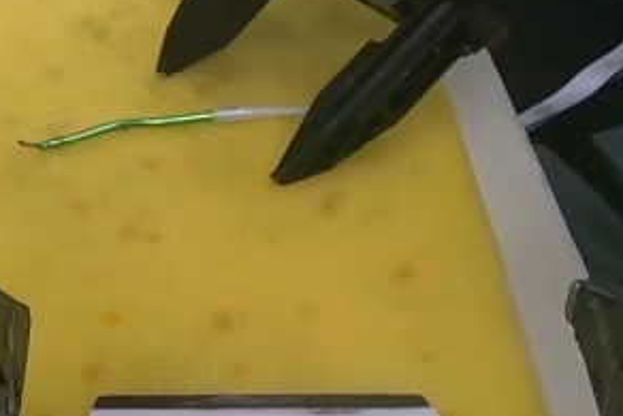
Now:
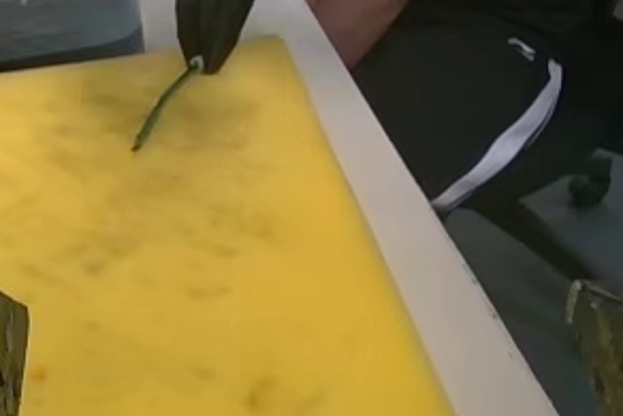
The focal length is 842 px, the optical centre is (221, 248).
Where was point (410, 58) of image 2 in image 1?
out of view
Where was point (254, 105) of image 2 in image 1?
out of view
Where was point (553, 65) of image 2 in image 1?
out of view
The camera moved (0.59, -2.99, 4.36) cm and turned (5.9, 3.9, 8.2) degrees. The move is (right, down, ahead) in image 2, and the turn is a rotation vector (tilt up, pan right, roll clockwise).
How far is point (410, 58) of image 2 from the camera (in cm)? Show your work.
Match in image 1: out of view, so can't triangulate
Estimated depth ≈ 91.4 cm
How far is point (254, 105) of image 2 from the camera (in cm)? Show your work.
Match in image 1: out of view, so can't triangulate
Estimated depth ≈ 33.2 cm
